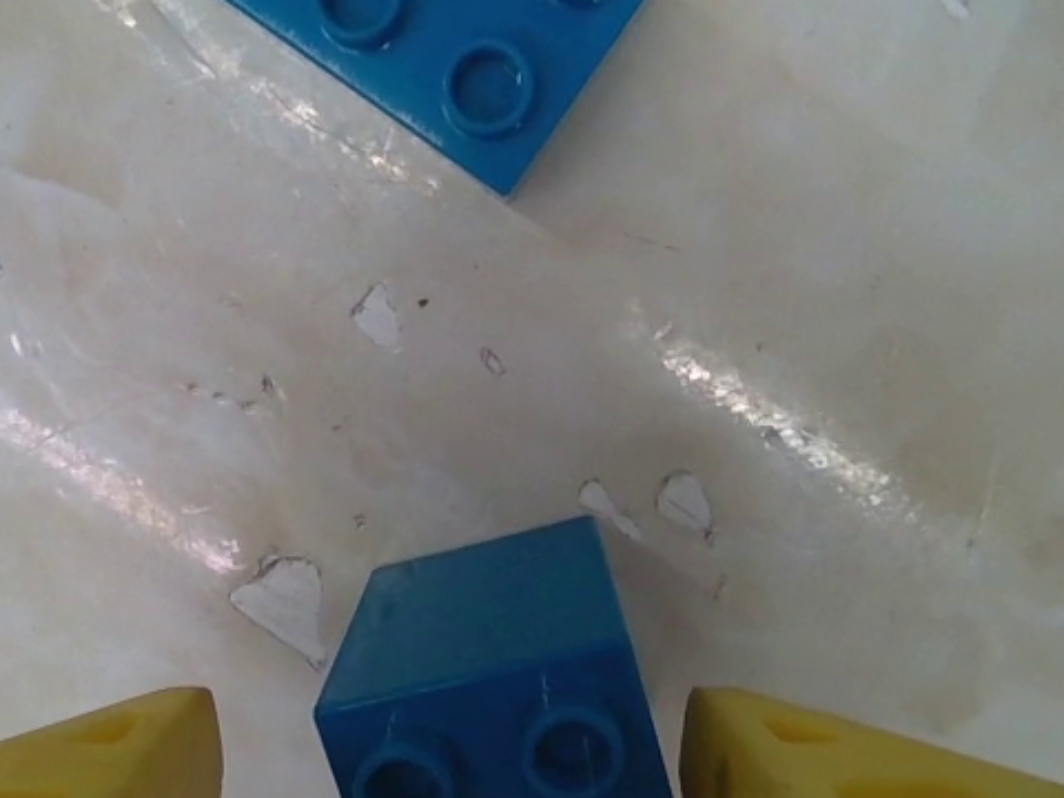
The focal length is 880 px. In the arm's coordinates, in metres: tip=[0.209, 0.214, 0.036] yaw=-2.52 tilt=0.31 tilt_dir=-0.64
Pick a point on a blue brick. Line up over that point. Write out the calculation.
Blue brick: pixel (502, 725)
Where the gripper would land: (451, 731)
Error right in the picture ≈ 0.005 m
Error up in the picture ≈ 0.006 m
Picture right, in the arm's axes = (cos(yaw), sin(yaw)) = (cos(-2.52), sin(-2.52)) = (-0.813, -0.582)
Picture up, in the arm's axes = (-sin(yaw), cos(yaw)) = (0.582, -0.813)
Move = error right × picture right + error up × picture up = 0.005 × (-0.813, -0.582) + 0.006 × (0.582, -0.813) = (-0.001, -0.008) m
New position = tip + move = (0.209, 0.214) + (-0.001, -0.008) = (0.208, 0.206) m
Distance to move = √((-0.001)² + (-0.008)²) = 0.008 m
Lined up to begin with (within 0.02 m)? 0.008 < 0.02, so yes
